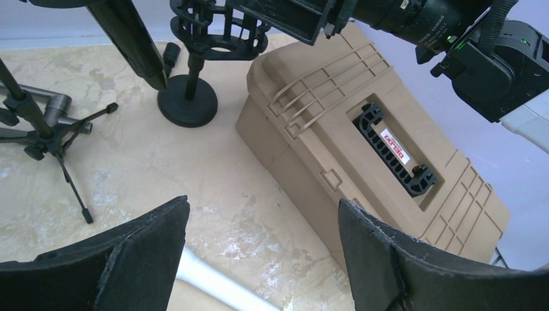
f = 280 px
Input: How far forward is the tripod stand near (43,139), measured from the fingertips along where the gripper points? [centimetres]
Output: 17.1 centimetres
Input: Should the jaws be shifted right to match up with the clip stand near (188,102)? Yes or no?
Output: No
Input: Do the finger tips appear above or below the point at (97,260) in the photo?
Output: Above
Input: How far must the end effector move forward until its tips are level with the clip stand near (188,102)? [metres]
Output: 0.340 metres
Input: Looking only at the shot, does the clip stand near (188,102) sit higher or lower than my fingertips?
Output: Higher
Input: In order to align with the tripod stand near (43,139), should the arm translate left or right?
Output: Left
